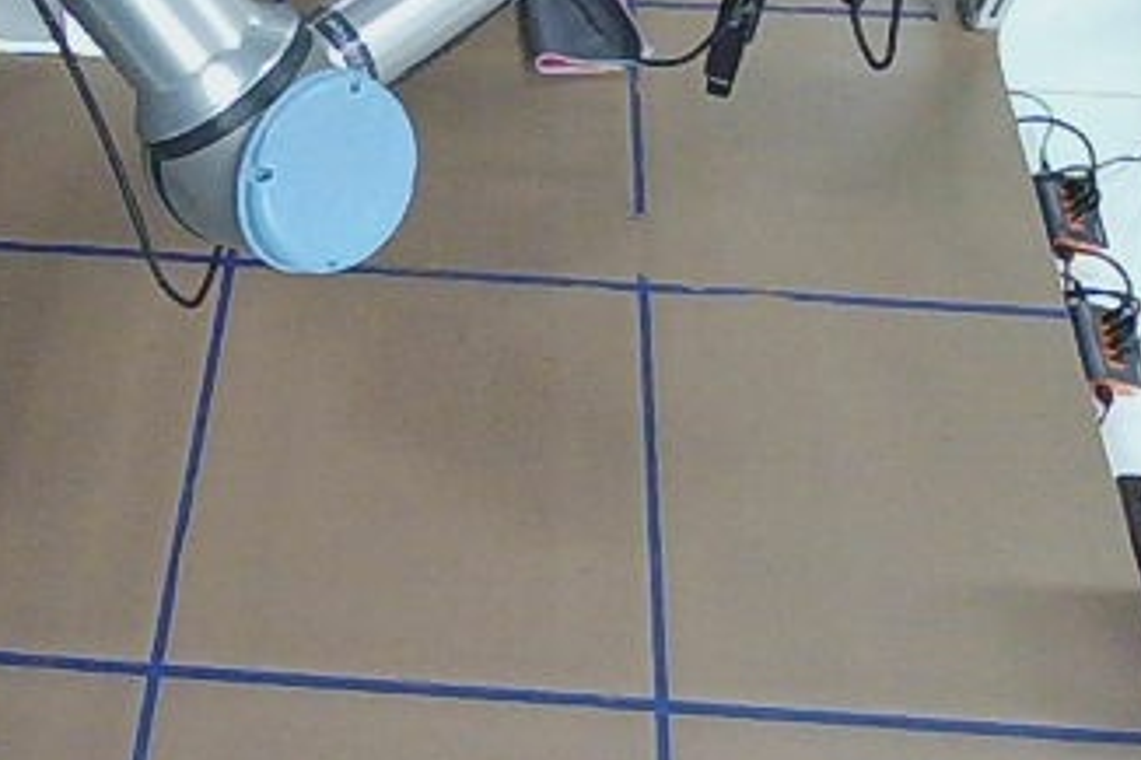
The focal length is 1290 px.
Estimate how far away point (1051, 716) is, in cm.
100.4
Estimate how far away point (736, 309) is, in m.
1.224
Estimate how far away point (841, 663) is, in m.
1.029
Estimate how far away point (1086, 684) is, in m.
1.016
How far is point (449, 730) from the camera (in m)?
0.999
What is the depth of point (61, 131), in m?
1.353
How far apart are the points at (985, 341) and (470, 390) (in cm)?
48.2
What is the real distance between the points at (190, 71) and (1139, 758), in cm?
86.7
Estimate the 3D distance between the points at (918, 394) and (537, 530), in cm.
38.0
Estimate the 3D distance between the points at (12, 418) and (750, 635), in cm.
66.0
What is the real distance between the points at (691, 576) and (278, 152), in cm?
57.0
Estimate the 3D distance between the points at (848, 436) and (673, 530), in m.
0.192
